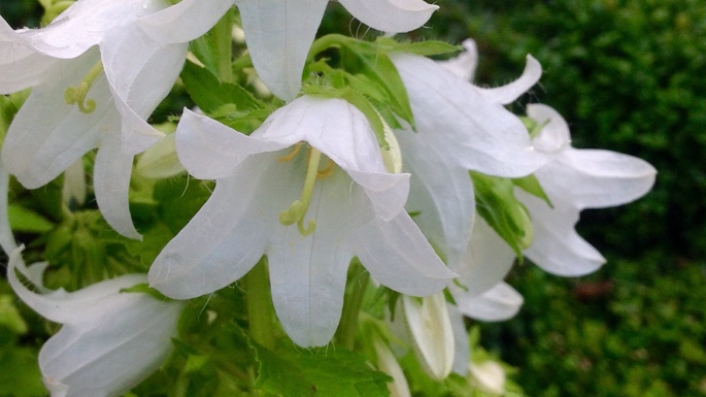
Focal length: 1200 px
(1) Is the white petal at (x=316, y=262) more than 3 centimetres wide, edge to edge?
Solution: No
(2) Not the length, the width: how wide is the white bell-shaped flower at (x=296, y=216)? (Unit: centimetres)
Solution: 4.9 centimetres
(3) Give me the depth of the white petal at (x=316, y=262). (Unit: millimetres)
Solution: 207 millimetres
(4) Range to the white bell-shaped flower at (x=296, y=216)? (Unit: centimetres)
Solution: 20.7 centimetres
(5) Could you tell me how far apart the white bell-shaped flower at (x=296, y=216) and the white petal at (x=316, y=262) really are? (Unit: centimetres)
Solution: 0.9 centimetres
